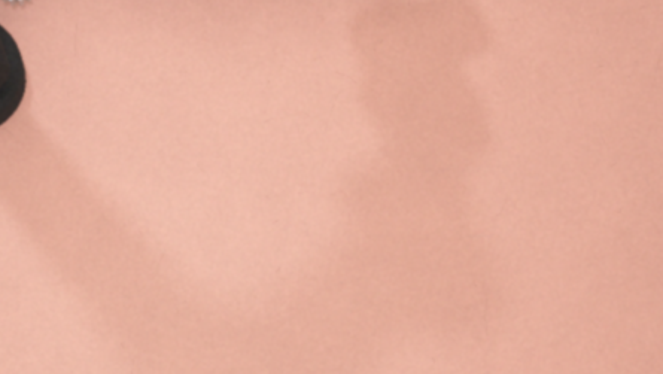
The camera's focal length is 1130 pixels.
[INFO] further back: the point at x=411, y=113 or the point at x=5, y=61: point at x=411, y=113
[INFO] 3D distance between the point at x=207, y=362 and the point at x=5, y=61 (cm): 28.4
[INFO] depth of the point at x=181, y=322 (cm): 90.4
[INFO] the point at x=334, y=368 camera range (cm): 91.2
[INFO] the point at x=207, y=362 camera depth (cm): 89.8
